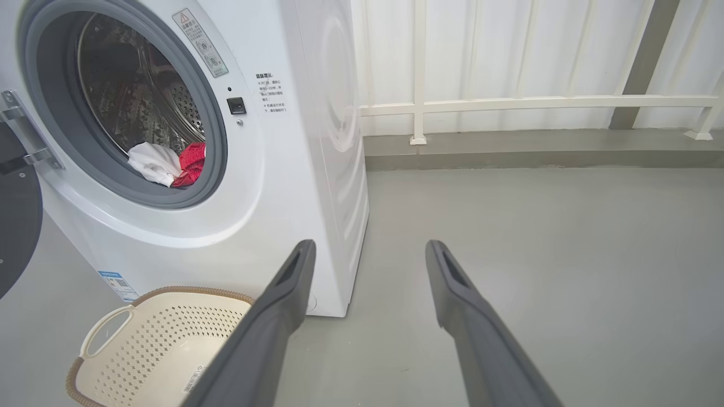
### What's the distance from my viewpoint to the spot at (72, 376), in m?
approx. 0.427 meters

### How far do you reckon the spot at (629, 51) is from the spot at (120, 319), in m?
approx. 1.901 meters

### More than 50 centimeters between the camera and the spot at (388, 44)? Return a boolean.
true

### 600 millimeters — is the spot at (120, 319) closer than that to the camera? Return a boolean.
false

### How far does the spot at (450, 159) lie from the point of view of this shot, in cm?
approx. 118.7 centimeters

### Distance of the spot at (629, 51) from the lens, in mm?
approx. 965 millimeters

